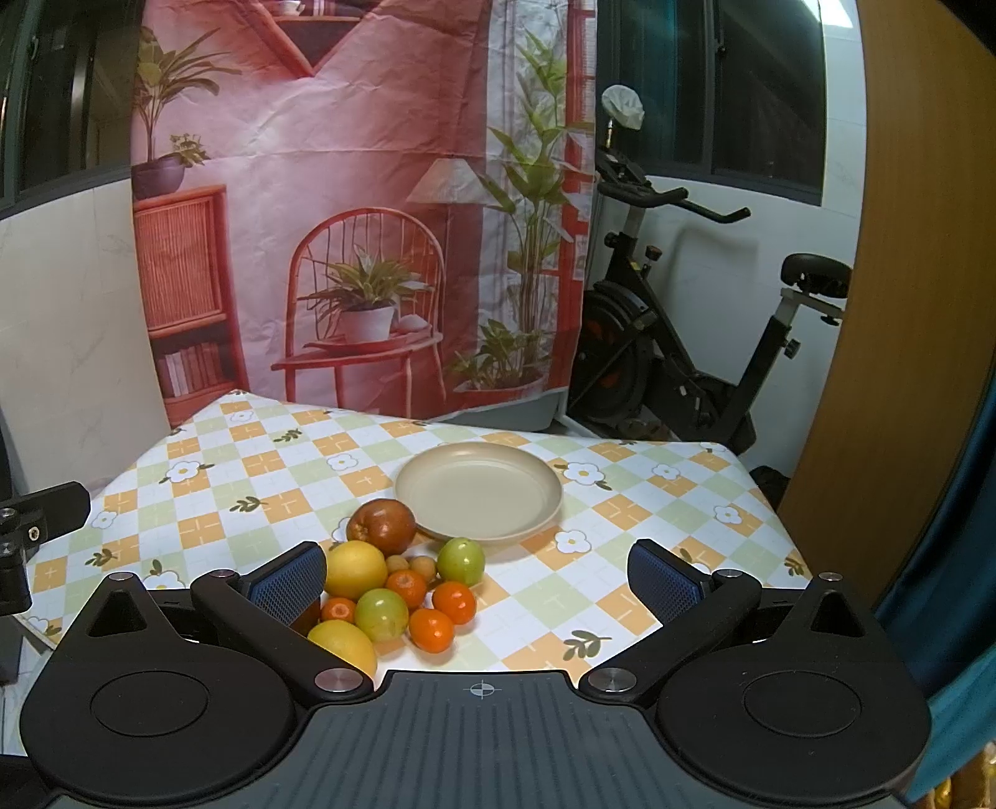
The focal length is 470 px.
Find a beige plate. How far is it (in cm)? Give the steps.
Location: (479, 490)
Edges: (394, 487), (562, 495)
Apparent size = sqrt((562 - 394)**2 + (495 - 487)**2) = 168 px
True size ~ 19.6 cm
Depth = focal length * true size / apparent size = 470 * 19.6 / 168 = 54.8 cm
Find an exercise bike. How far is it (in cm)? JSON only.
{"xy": [638, 386], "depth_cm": 144.5}
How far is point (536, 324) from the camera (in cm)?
138.6
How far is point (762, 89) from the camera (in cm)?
101.9
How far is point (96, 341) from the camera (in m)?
0.938
